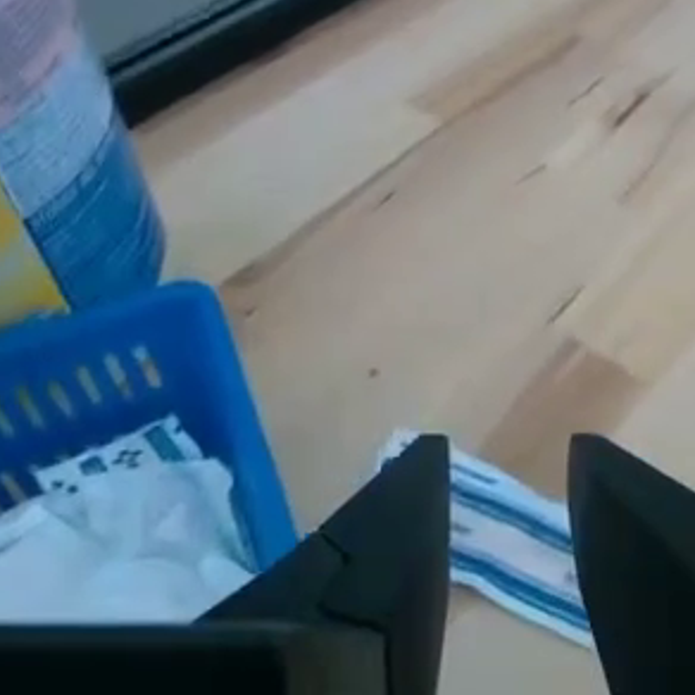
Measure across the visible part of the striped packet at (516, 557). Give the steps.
Real size ~ 3.1 cm
Endpoints: (494, 601), (546, 499)
Size in pixels = sqrt((546 - 494)**2 + (601 - 499)**2) = 114 px
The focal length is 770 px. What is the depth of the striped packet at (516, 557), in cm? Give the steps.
Distance from the camera = focal length * real size / size in pixels = 770 * 3.1 / 114 = 20.9 cm
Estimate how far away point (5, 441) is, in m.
0.183
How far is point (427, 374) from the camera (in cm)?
23.9
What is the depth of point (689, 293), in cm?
25.8
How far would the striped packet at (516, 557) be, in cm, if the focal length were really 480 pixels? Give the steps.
Distance from the camera = focal length * real size / size in pixels = 480 * 3.1 / 114 = 13.1 cm
